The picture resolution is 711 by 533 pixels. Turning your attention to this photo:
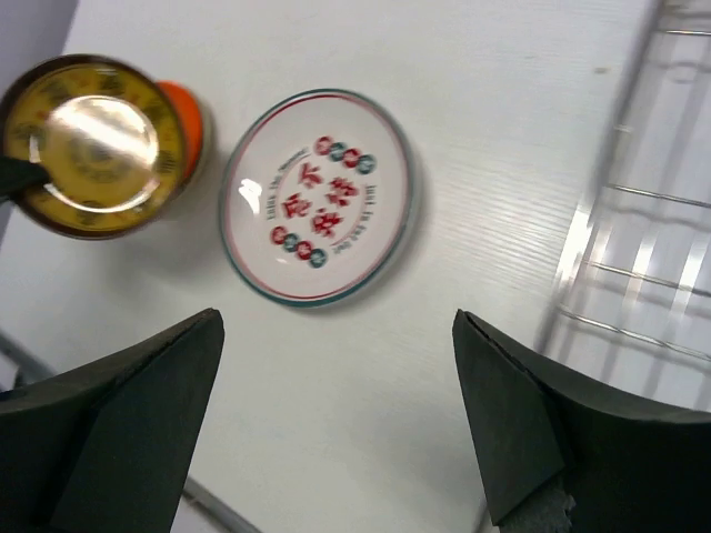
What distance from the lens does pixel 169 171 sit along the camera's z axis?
36.6 centimetres

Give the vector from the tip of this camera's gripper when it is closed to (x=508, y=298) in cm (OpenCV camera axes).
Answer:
(12.6, 0.3, 19.3)

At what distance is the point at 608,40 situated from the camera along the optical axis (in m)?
0.333

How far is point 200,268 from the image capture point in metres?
0.478

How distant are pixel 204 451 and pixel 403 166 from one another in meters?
0.348

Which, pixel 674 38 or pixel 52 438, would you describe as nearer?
pixel 52 438

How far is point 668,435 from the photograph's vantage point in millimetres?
49

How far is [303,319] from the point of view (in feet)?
1.366

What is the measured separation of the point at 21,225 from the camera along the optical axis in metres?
0.633

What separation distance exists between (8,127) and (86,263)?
0.830ft

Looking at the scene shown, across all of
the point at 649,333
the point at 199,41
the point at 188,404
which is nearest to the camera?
the point at 188,404

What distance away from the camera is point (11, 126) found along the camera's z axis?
344 millimetres

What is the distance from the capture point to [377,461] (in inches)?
14.62

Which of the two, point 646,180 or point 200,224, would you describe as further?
point 200,224

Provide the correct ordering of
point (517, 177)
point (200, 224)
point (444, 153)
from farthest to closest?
point (200, 224)
point (444, 153)
point (517, 177)

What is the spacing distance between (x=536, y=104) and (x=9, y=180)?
1.379ft

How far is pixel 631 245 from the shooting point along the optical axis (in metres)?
0.304

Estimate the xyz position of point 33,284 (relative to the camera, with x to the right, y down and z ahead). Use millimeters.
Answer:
(-452, 16, 604)

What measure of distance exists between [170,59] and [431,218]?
0.400m

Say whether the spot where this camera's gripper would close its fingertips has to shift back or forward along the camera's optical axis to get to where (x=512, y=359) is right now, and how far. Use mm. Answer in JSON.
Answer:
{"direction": "back", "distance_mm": 50}

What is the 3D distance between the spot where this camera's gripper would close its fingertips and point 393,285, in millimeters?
237

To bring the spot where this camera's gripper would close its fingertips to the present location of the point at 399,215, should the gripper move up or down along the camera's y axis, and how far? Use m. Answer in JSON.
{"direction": "up", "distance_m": 0.064}

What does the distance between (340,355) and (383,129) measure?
0.203m

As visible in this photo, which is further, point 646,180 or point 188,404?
point 646,180

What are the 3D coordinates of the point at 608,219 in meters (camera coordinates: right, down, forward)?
(0.183, -0.039, 0.313)

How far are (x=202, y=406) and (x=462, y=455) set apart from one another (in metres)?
0.270

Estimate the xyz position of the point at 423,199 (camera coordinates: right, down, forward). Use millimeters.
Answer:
(59, -64, 381)
